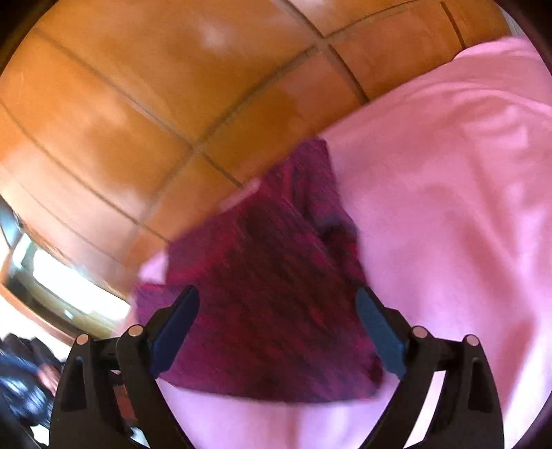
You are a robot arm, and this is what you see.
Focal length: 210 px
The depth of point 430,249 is 14.8 cm.
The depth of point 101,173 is 49.4 cm.
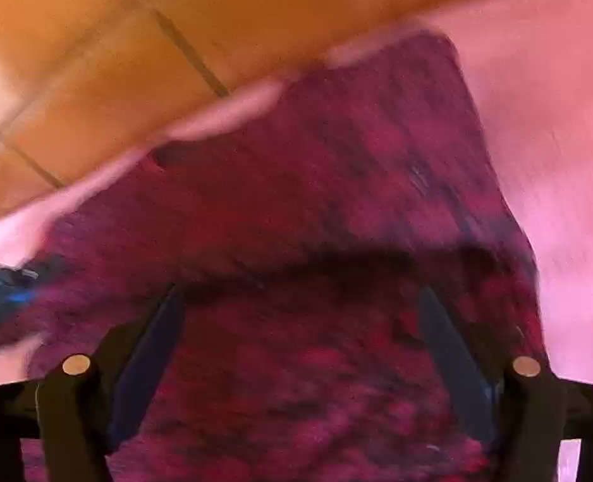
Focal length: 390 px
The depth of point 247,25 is 39.4 cm.
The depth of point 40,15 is 35.1 cm.
